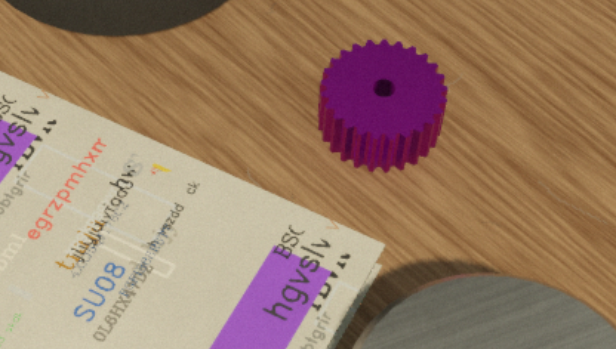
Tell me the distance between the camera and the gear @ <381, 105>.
About 45.7 centimeters
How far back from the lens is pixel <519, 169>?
About 46.8 centimeters
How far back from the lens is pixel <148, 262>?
About 42.5 centimeters
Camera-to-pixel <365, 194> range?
About 46.0 centimeters
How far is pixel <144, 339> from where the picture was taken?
About 40.9 centimeters
